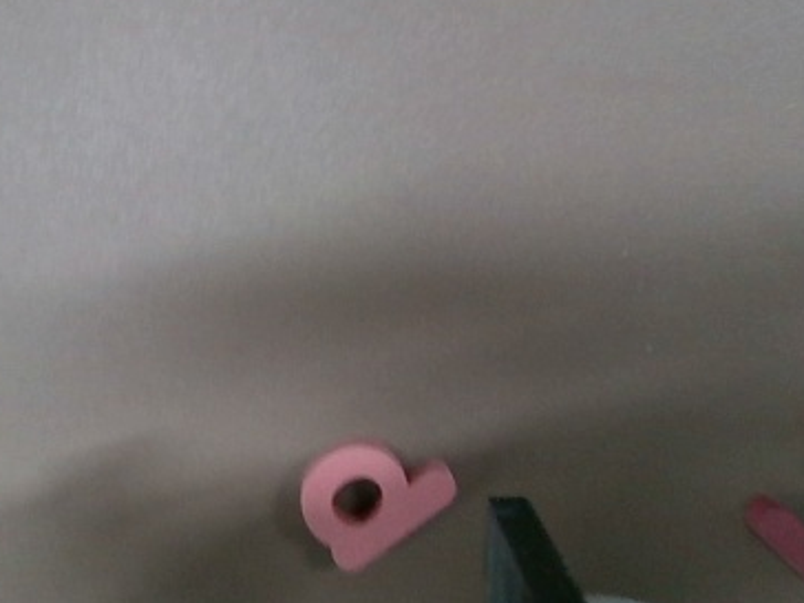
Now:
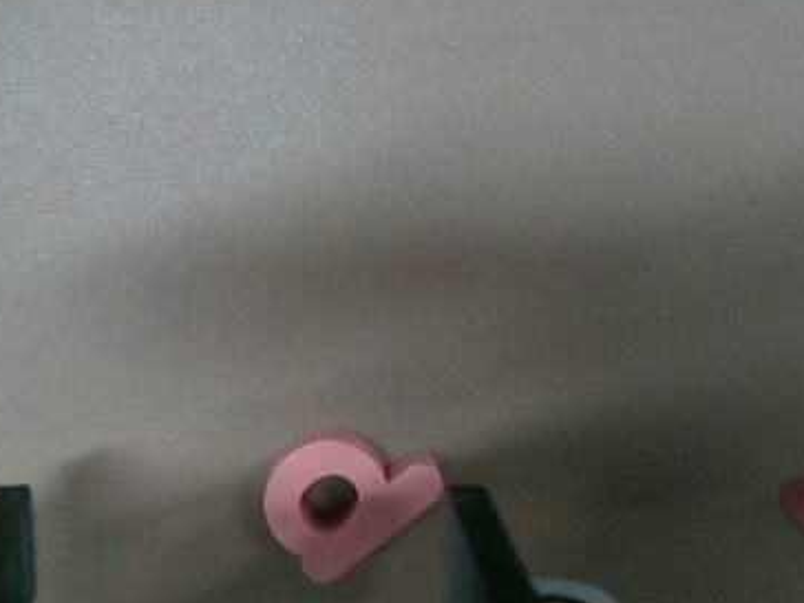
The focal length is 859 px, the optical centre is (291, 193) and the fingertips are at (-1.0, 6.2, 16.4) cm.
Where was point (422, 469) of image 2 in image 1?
[438, 475]
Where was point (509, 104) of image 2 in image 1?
[525, 163]
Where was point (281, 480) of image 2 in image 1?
[316, 480]
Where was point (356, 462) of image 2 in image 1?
[382, 467]
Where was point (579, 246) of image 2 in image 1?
[580, 287]
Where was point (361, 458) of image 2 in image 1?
[386, 463]
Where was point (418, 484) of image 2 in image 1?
[434, 488]
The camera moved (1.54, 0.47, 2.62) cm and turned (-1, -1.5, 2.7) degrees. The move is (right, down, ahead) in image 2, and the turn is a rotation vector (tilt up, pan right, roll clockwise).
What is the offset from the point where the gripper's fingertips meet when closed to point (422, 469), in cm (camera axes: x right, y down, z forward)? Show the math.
Match in image 1: (438, 475)
Lens distortion: small
Without the rotation = (438, 475) rotated by (1, 1.5, -2.7) degrees = (473, 452)
Shift in x = 473 - 422 = 51 px
Pixels from centre = 473 - 291 = 182 px
Depth = (focal length * move right - pixels from centre * move ahead) / shift = (859 * 1.54 - 182 * 2.62) / 51 = (1322.86 - 476.84) / 51 = 846.02 / 51 = 16.6 cm
Right of the camera = (x - centre x) * depth / focal length = (422 - 291) * 16.6 / 859 = 2.5 cm
Down from the camera = (y - centre y) * depth / focal length = (469 - 193) * 16.6 / 859 = 5.3 cm
From the fingertips = (right, down, depth) - fingertips = (2.5, 5.3, 16.6) - (-1.0, 6.2, 16.4) = (3.5, -0.9, 0.2) cm
Between the fingers? maybe
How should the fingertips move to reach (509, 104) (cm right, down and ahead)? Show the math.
Match in image 1: (525, 163)
Lens distortion: small
Without the rotation = (525, 163) rotated by (1, 1.5, -2.7) degrees = (547, 136)
Shift in x = 547 - 509 = 38 px
Pixels from centre = 547 - 291 = 256 px
Depth = (focal length * move right - pixels from centre * move ahead) / shift = (859 * 1.54 - 256 * 2.62) / 38 = (1322.86 - 670.72) / 38 = 652.14 / 38 = 17.2 cm
Right of the camera = (x - centre x) * depth / focal length = (509 - 291) * 17.2 / 859 = 4.4 cm
Down from the camera = (y - centre y) * depth / focal length = (104 - 193) * 17.2 / 859 = -1.8 cm
From the fingertips = (right, down, depth) - fingertips = (4.4, -1.8, 17.2) - (-1.0, 6.2, 16.4) = (5.4, -8.0, 0.8) cm
Between the fingers? no
